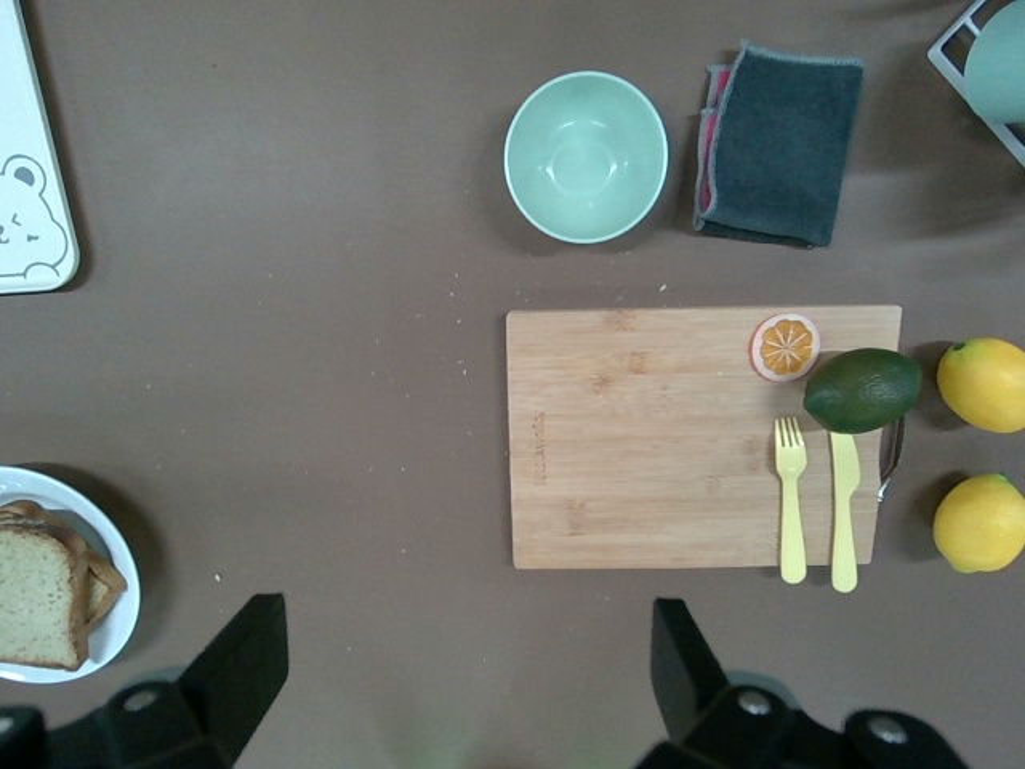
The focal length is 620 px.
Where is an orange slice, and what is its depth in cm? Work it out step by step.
Location: (785, 343)
Endpoints: (751, 348), (819, 348)
Size in pixels = 819 - 751 = 68 px
Real size ≈ 5.5 cm
Depth = focal length * real size / size in pixels = 620 * 5.5 / 68 = 50.1 cm
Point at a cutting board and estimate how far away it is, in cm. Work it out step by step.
Location: (643, 412)
Endpoints: (703, 308), (707, 566)
Size in pixels = sqrt((707 - 703)^2 + (566 - 308)^2) = 258 px
Real size ≈ 23.7 cm
Depth = focal length * real size / size in pixels = 620 * 23.7 / 258 = 57.0 cm
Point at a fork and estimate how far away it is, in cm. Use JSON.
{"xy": [791, 457], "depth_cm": 52.9}
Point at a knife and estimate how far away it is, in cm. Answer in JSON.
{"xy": [841, 444], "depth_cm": 53.3}
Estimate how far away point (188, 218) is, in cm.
52.5
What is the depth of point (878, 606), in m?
0.59
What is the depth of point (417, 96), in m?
0.50
